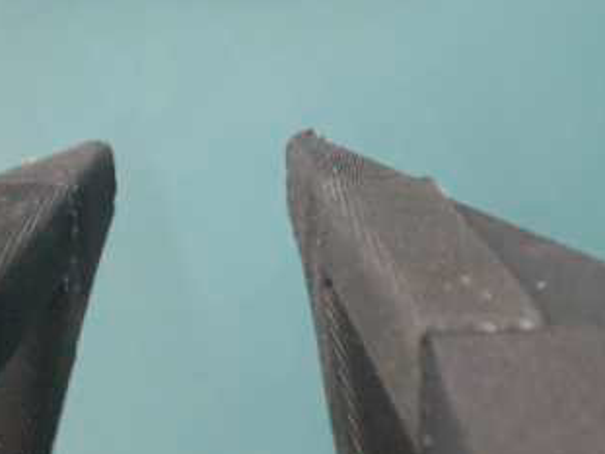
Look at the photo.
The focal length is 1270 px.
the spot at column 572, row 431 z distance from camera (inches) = 3.1
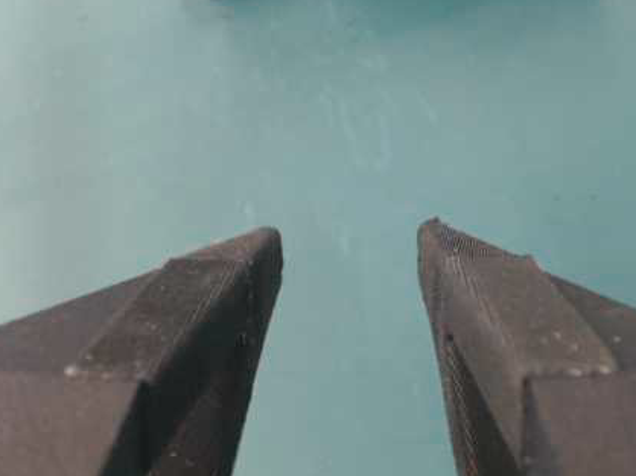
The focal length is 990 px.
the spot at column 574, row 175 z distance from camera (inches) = 10.1
